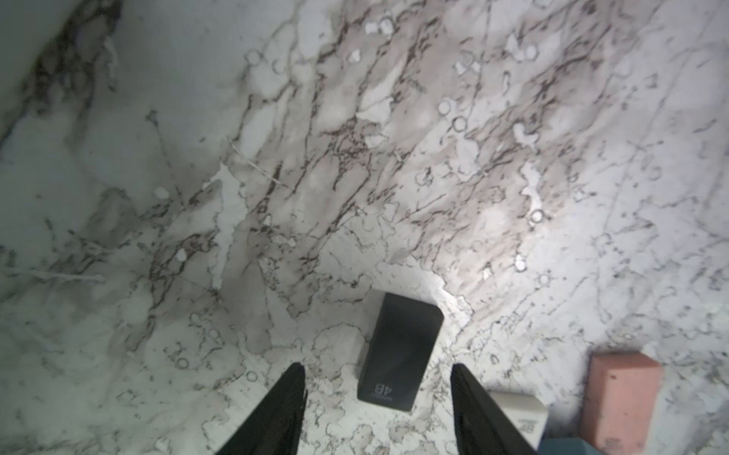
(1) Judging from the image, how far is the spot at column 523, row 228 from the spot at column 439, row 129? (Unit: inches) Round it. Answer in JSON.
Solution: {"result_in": 2}
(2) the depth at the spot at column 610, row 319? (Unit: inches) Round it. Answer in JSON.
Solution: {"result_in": 4}
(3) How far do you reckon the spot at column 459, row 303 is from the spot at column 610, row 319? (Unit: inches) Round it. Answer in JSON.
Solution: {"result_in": 3}
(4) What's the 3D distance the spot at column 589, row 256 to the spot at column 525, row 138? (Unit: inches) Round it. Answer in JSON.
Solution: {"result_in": 2}
